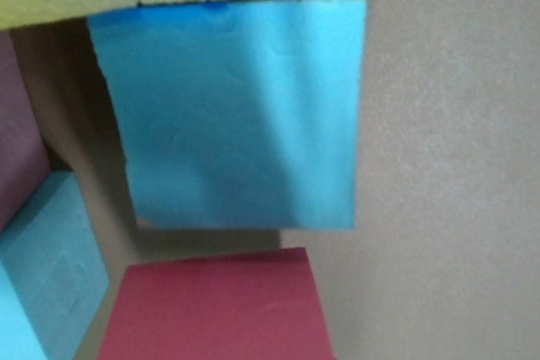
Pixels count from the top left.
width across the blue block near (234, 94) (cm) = 5.8
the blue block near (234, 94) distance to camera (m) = 0.112
